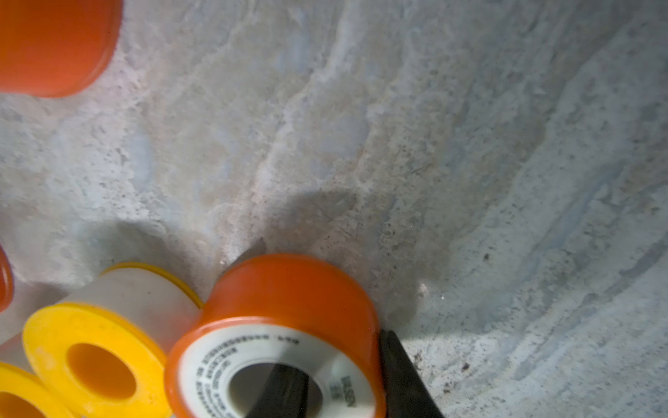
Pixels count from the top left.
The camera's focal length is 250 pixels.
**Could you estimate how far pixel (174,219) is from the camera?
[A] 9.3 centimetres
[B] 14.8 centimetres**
[A]

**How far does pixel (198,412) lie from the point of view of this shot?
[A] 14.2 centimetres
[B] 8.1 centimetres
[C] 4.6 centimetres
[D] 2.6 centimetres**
[B]

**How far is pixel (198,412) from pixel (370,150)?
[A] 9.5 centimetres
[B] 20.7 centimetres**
[A]

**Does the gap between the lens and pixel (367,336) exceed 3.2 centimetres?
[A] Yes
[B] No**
[A]

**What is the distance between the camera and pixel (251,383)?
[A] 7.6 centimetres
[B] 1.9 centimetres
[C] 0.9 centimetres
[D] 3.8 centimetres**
[A]

